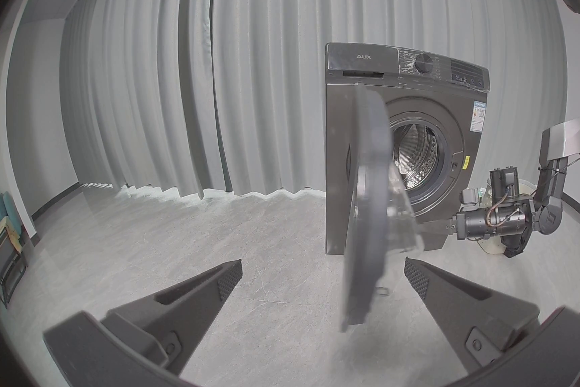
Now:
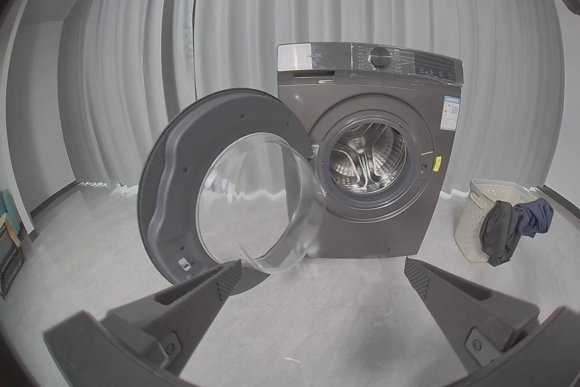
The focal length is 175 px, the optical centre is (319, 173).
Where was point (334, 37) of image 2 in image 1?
[358, 38]
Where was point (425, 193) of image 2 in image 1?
[454, 190]
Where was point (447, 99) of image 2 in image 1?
[476, 103]
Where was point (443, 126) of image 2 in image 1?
[472, 128]
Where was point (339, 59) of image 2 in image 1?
[387, 62]
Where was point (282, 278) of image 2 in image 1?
[318, 278]
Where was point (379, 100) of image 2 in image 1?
[421, 103]
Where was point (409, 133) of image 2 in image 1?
[444, 134]
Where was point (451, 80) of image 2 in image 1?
[480, 87]
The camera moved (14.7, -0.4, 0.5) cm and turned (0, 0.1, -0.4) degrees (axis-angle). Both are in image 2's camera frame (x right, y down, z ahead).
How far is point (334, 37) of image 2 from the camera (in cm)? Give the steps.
Match in image 1: (358, 38)
Lens distortion: too large to triangulate
Depth ≈ 85.1 cm
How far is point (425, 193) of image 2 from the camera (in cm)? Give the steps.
Match in image 1: (454, 190)
Lens distortion: too large to triangulate
Depth ≈ 59.5 cm
